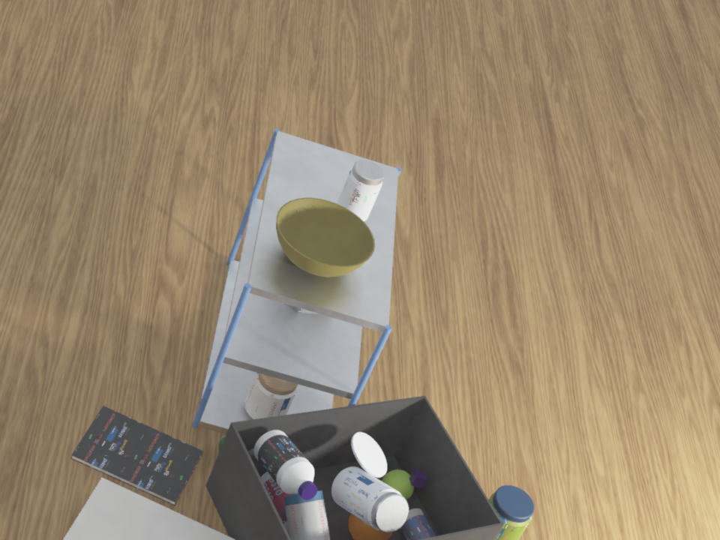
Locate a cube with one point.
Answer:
(418, 478)

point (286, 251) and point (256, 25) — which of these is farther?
point (256, 25)

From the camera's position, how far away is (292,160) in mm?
2615

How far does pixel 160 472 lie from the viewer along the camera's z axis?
240.1 centimetres

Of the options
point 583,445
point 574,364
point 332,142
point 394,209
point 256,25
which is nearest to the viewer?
point 394,209

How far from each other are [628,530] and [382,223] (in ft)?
2.569

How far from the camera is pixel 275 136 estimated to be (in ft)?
8.779

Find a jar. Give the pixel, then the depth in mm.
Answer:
(370, 499), 2295 mm

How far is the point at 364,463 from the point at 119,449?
43.2 centimetres

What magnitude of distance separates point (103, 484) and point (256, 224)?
0.647 m

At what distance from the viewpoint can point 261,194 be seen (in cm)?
311.1

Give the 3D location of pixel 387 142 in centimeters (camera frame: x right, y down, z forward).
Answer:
(6.9, -32.0, 344.3)

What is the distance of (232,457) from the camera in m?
2.326

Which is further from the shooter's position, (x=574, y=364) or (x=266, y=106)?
(x=266, y=106)

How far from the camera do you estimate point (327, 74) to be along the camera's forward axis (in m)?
3.592

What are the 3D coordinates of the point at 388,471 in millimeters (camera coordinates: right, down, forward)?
(53, 381, 2593)

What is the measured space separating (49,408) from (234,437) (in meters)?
0.365

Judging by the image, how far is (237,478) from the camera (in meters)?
2.314

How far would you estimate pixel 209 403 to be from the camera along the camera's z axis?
2.555 metres
